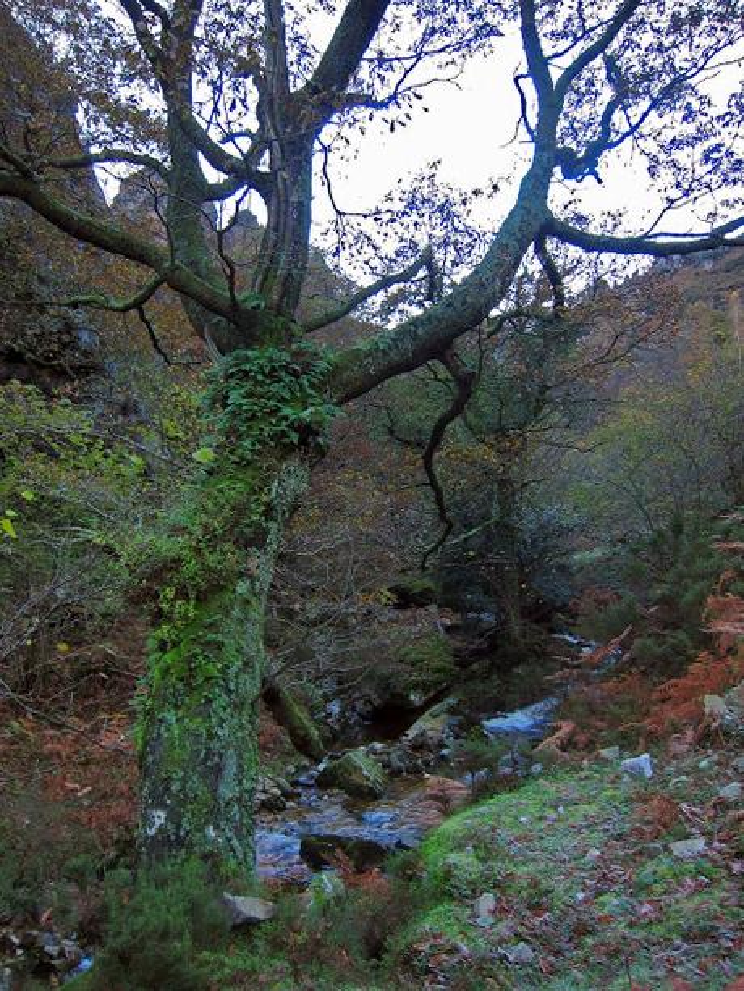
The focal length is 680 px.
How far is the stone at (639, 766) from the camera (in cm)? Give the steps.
Opposite edges: (620, 766), (653, 766)
Actual size ≈ 25.2 cm
Size in the image = 653 - 620 = 33 px
Distance = focal length * actual size / size in the image = 680 * 25.2 / 33 = 519.3 cm
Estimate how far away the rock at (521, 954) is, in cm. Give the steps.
Opposite edges: (504, 954), (534, 953)
Actual size ≈ 13.8 cm
Size in the image = sqrt((534 - 504)^2 + (954 - 953)^2) = 30 px
Distance = focal length * actual size / size in the image = 680 * 13.8 / 30 = 312.8 cm
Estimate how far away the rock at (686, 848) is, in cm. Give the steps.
Opposite edges: (671, 853), (706, 844)
Actual size ≈ 18.3 cm
Size in the image = sqrt((706 - 671)^2 + (853 - 844)^2) = 36 px
Distance = focal length * actual size / size in the image = 680 * 18.3 / 36 = 345.7 cm
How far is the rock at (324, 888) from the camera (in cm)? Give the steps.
Opposite edges: (304, 892), (345, 892)
Actual size ≈ 22.5 cm
Size in the image = 345 - 304 = 41 px
Distance = focal length * actual size / size in the image = 680 * 22.5 / 41 = 373.2 cm
